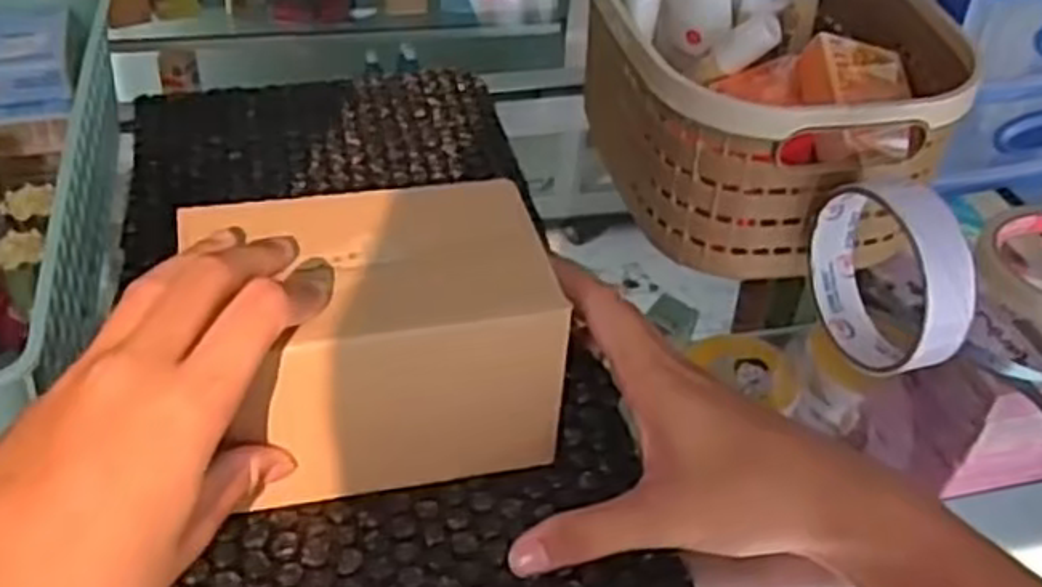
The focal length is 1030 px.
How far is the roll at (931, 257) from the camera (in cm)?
44.2
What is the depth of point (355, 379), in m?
0.35
